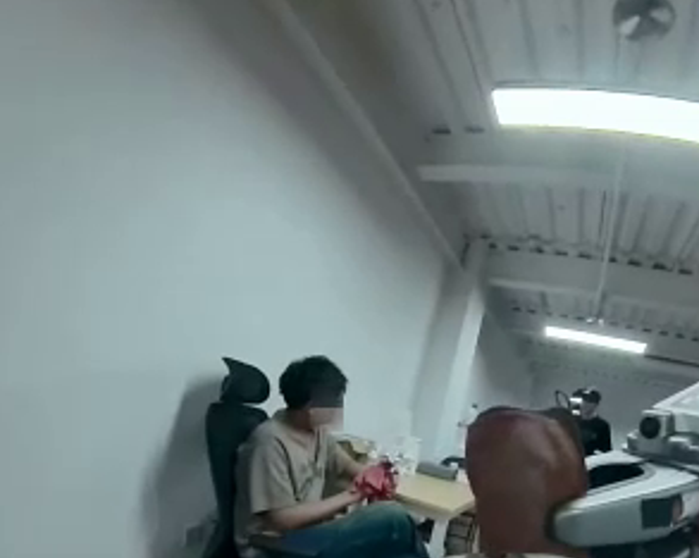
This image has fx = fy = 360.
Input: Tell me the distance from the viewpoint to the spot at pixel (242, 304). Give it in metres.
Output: 1.60 metres
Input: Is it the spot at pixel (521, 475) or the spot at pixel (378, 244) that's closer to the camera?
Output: the spot at pixel (521, 475)
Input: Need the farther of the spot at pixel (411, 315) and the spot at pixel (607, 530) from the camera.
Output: the spot at pixel (411, 315)
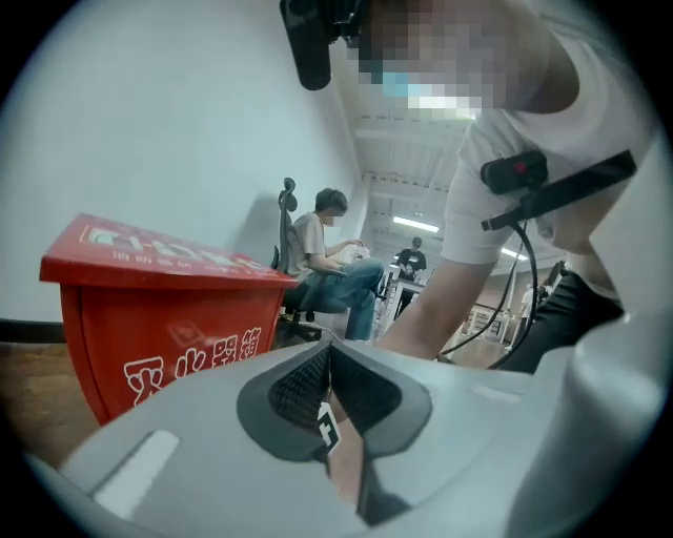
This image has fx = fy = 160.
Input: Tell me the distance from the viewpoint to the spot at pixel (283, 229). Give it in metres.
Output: 0.94 metres
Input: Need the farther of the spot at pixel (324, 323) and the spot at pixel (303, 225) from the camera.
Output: the spot at pixel (324, 323)
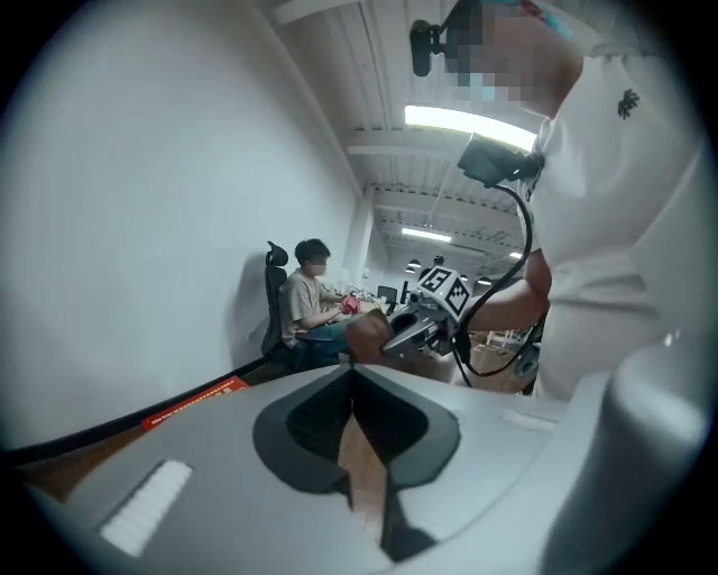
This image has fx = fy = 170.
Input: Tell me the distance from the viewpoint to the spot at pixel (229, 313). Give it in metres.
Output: 0.98 metres
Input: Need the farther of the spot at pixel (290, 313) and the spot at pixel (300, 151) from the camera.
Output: the spot at pixel (300, 151)
